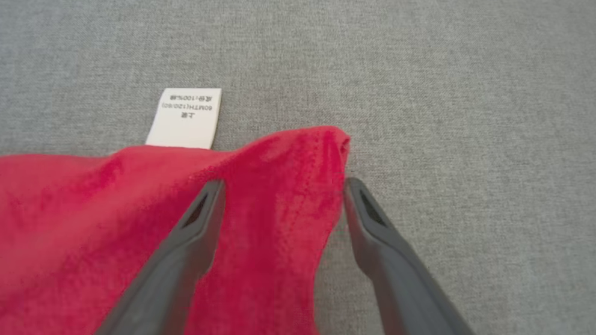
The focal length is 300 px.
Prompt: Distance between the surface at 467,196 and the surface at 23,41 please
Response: approx. 22.6 centimetres

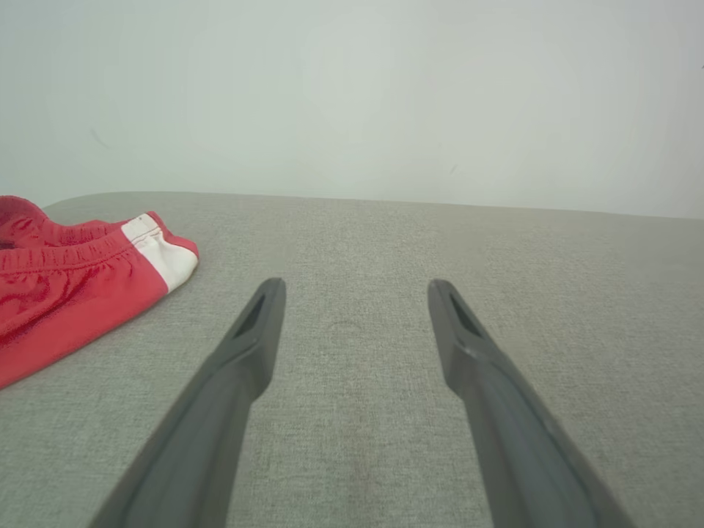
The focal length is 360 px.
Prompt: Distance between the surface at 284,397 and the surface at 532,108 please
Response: approx. 59.5 centimetres

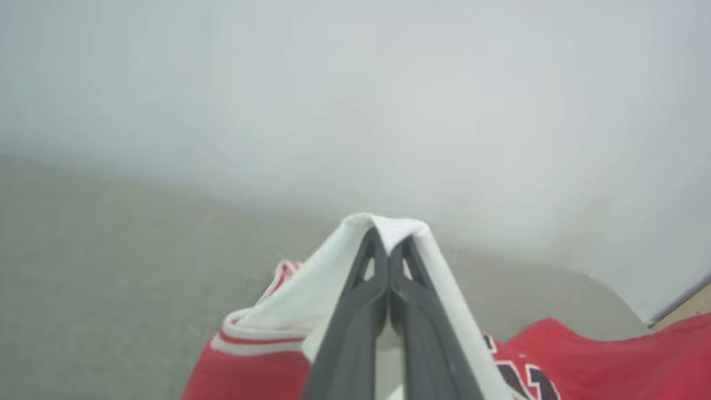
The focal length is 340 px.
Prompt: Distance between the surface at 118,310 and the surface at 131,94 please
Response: approx. 28.4 centimetres

